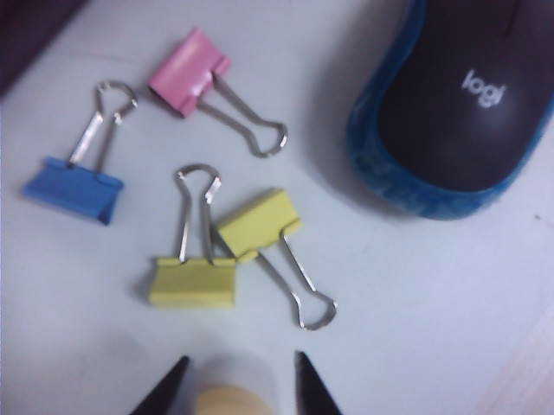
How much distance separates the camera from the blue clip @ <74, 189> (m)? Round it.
Around 0.13 meters

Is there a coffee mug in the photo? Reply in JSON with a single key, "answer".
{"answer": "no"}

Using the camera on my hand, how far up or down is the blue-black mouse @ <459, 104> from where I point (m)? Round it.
0.05 meters up

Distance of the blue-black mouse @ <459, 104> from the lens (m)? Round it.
Around 0.11 meters

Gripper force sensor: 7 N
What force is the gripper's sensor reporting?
The gripper force sensor reports 7 N.

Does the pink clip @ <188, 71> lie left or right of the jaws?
Left

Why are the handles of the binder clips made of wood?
They aren't wooden; the handles look like thin, shiny metal wire.

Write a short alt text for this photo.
Colorful binder clips lie on a pale surface beside a computer mouse.

